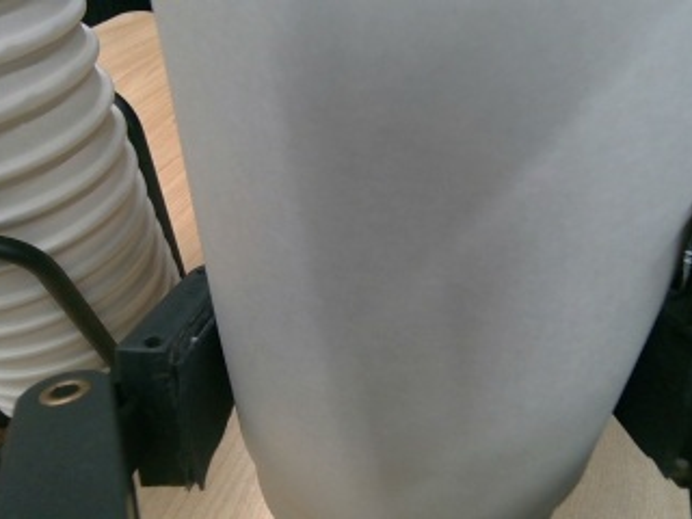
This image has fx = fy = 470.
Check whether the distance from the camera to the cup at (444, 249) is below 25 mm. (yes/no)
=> no
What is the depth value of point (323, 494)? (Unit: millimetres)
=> ~73 mm
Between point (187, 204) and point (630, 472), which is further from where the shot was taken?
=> point (187, 204)
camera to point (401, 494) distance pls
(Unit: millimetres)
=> ~69 mm
